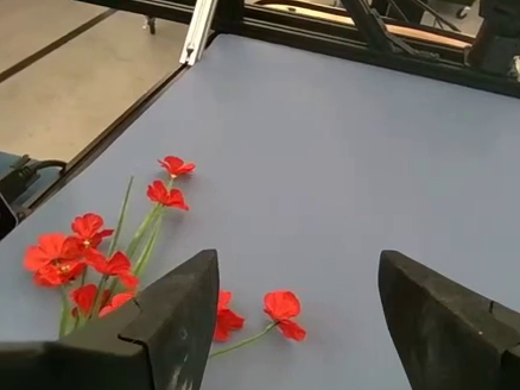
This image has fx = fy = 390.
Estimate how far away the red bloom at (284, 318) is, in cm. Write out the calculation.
True span: about 3.1 cm
Opposite edges: (279, 290), (288, 338)
Apparent span = sqrt((288 - 279)^2 + (338 - 290)^2) = 49 px
Distance from the camera = focal length * true span / apparent span = 390 * 3.1 / 49 = 24.7 cm
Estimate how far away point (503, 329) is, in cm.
6.3
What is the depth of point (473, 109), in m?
0.452
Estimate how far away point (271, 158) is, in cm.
37.3
